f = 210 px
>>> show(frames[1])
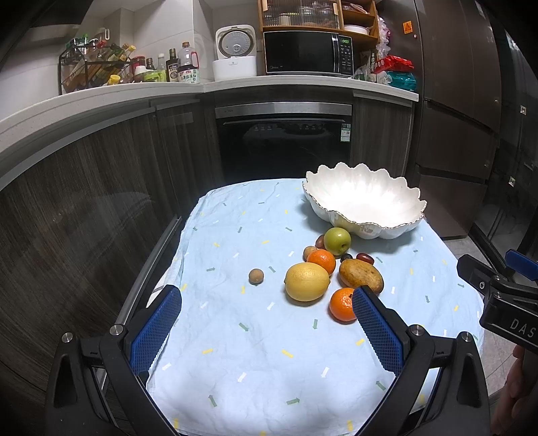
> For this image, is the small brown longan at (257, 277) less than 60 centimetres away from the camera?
yes
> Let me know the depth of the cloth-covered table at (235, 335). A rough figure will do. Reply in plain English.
The cloth-covered table at (235, 335) lies at roughly 24 centimetres from the camera.
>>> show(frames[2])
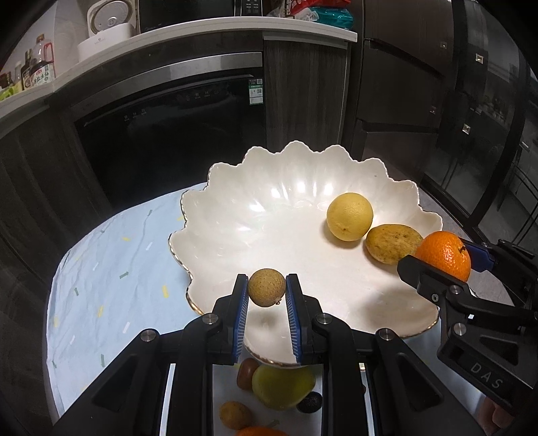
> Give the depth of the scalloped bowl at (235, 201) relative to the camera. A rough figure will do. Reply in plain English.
The camera depth at the scalloped bowl at (235, 201) is 26 centimetres.
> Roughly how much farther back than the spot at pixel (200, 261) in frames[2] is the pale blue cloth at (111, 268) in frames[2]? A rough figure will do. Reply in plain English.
The pale blue cloth at (111, 268) in frames[2] is more remote from the camera than the spot at pixel (200, 261) in frames[2] by 4 centimetres.
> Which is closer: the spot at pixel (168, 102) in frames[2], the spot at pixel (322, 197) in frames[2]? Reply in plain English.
Comparing the spot at pixel (168, 102) in frames[2] with the spot at pixel (322, 197) in frames[2], the nearer to the camera is the spot at pixel (322, 197) in frames[2].
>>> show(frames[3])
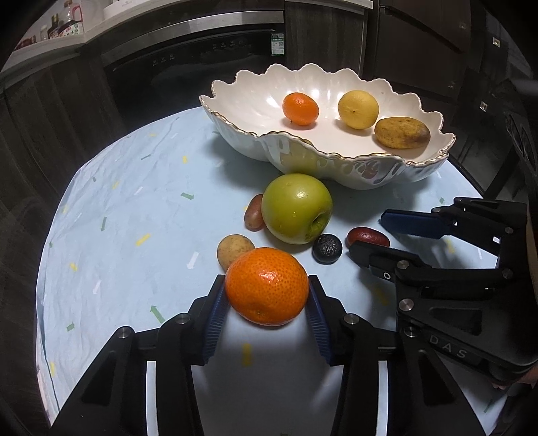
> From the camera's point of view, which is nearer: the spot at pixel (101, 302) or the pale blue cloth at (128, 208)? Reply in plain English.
Checking the spot at pixel (101, 302) against the pale blue cloth at (128, 208), the one with less depth is the spot at pixel (101, 302).
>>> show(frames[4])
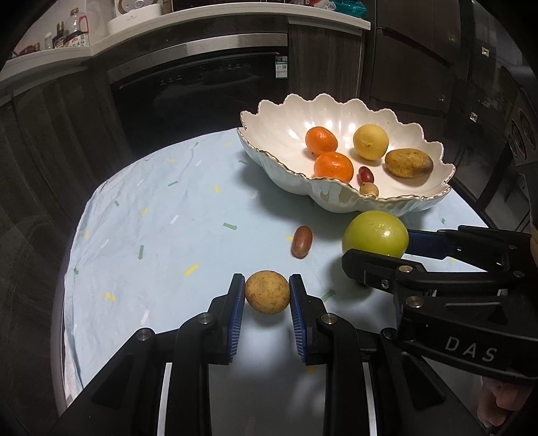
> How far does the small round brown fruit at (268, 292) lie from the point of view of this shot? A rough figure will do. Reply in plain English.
The image puts the small round brown fruit at (268, 292) at a depth of 11 centimetres.
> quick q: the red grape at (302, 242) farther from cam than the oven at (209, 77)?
no
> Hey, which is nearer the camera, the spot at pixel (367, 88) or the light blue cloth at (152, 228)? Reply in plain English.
Of the two, the spot at pixel (367, 88) and the light blue cloth at (152, 228), the one nearest the camera is the light blue cloth at (152, 228).
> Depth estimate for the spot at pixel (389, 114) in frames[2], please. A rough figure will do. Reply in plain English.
The spot at pixel (389, 114) in frames[2] appears at a camera distance of 64 centimetres.
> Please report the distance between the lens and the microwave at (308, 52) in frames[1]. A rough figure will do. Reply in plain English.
The camera depth at the microwave at (308, 52) in frames[1] is 71 centimetres.
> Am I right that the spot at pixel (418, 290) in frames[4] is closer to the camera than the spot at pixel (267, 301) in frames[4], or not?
yes
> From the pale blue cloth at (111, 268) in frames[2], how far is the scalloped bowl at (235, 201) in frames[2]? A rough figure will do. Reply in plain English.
The estimated distance from the scalloped bowl at (235, 201) in frames[2] to the pale blue cloth at (111, 268) in frames[2] is 20 centimetres.
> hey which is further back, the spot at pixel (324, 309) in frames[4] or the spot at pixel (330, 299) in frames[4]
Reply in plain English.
Measured from the camera, the farther of the spot at pixel (324, 309) in frames[4] and the spot at pixel (330, 299) in frames[4] is the spot at pixel (330, 299) in frames[4].
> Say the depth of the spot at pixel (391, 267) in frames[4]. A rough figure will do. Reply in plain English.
The spot at pixel (391, 267) in frames[4] appears at a camera distance of 9 centimetres.
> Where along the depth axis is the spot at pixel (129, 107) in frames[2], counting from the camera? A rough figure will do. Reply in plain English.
The camera sees the spot at pixel (129, 107) in frames[2] at a depth of 41 centimetres.
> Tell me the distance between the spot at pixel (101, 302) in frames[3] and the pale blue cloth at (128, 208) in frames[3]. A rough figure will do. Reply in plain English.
The vector from the spot at pixel (101, 302) in frames[3] to the pale blue cloth at (128, 208) in frames[3] has a length of 10 centimetres.
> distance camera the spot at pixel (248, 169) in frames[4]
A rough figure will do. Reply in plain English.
The image puts the spot at pixel (248, 169) in frames[4] at a depth of 27 centimetres.
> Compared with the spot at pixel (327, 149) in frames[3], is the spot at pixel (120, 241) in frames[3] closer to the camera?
yes
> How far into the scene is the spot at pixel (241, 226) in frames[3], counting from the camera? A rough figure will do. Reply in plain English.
Seen from the camera, the spot at pixel (241, 226) in frames[3] lies at a depth of 16 centimetres.
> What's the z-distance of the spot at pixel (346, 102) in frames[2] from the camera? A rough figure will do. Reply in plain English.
Looking through the camera, the spot at pixel (346, 102) in frames[2] is about 65 centimetres away.
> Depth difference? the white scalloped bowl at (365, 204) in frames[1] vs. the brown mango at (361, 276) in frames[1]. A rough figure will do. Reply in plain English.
Seen from the camera, the white scalloped bowl at (365, 204) in frames[1] lies further off than the brown mango at (361, 276) in frames[1] by about 20 centimetres.
